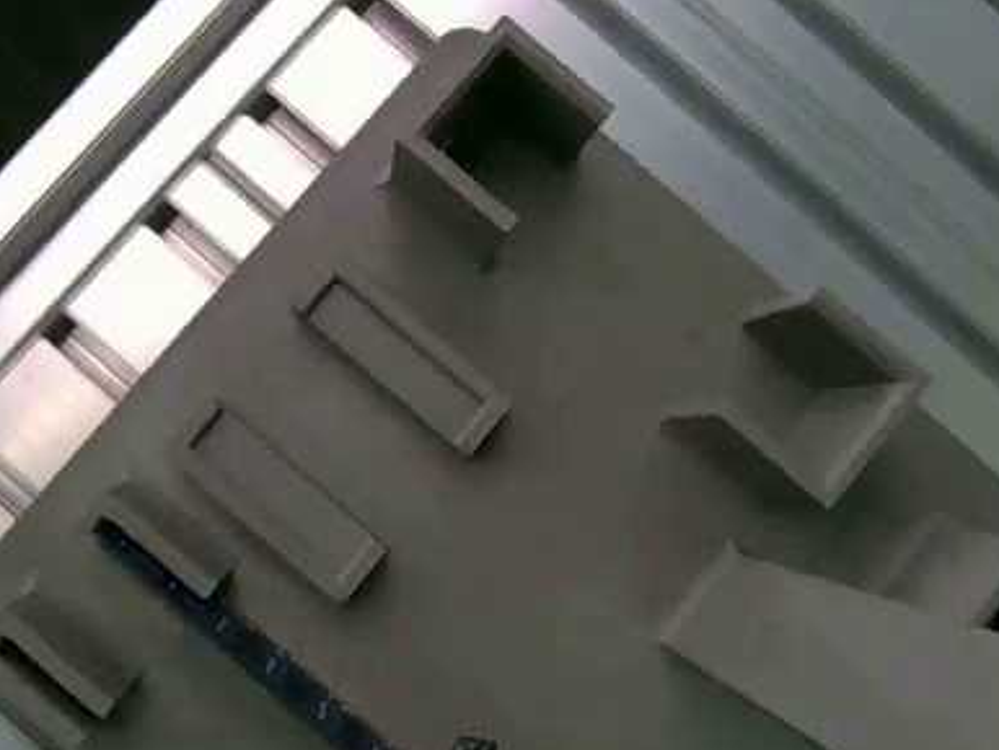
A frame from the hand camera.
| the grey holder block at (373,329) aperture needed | 0.7 inches |
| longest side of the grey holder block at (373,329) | 2.2 inches |
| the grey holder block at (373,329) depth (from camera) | 10.0 inches |
